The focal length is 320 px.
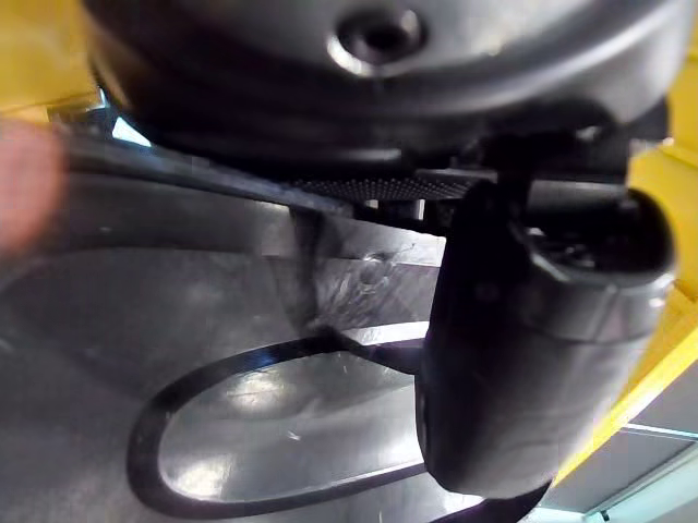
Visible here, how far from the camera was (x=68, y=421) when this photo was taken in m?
0.082

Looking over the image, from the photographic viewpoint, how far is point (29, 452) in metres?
0.077

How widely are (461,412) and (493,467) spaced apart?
0.015 m

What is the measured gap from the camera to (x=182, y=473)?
4.54 inches

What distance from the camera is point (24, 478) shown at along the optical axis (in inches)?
3.05

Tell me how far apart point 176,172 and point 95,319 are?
4.2cm

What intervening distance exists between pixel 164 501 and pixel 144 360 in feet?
0.201

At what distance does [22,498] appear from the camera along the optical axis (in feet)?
0.258

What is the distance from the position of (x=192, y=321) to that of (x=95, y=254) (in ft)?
0.094

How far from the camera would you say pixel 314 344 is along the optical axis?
11.6cm

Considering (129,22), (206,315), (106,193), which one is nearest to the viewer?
(129,22)

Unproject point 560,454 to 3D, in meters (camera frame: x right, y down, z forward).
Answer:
(0.038, 0.034, 0.064)

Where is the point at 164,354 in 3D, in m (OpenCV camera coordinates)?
(-0.055, 0.020, 0.090)

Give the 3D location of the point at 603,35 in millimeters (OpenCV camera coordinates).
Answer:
(27, -28, 37)

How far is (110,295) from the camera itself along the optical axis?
0.074 m

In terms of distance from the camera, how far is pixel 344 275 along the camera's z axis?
11.1 cm

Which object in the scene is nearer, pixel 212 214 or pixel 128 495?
pixel 212 214

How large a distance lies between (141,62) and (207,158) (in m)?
0.018

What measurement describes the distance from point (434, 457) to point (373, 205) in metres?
0.065

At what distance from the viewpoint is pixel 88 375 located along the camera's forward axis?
0.080 m

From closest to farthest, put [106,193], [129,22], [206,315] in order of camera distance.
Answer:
[129,22], [106,193], [206,315]

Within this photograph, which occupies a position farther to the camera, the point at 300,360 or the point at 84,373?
the point at 300,360
